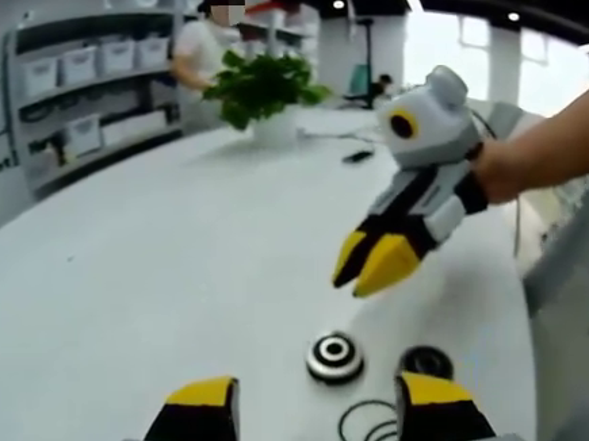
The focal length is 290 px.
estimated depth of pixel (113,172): 833 mm
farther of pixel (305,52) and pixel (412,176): pixel (305,52)
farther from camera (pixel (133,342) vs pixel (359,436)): pixel (133,342)
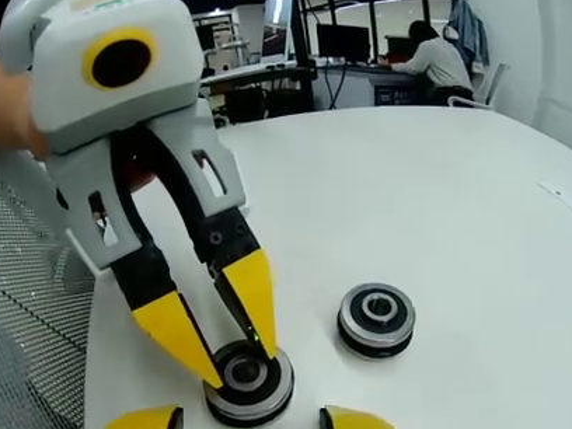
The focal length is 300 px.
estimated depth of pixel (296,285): 191 mm
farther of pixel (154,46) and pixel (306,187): pixel (306,187)
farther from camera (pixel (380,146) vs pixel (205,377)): pixel (380,146)
